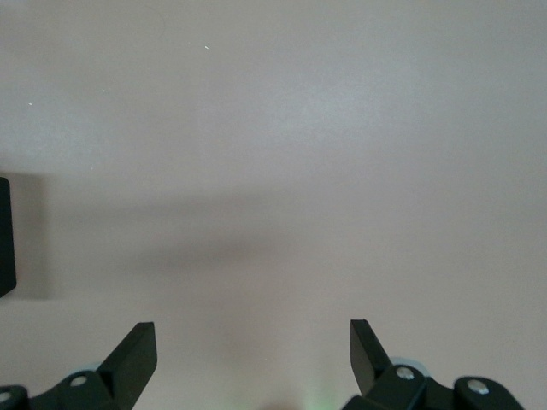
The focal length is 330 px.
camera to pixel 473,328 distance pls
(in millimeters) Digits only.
661
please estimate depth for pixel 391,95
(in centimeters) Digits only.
58.6
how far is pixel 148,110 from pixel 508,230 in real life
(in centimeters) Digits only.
71.0
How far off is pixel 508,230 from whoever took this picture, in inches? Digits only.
24.6
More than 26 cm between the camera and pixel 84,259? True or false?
True
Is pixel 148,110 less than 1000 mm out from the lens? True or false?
True
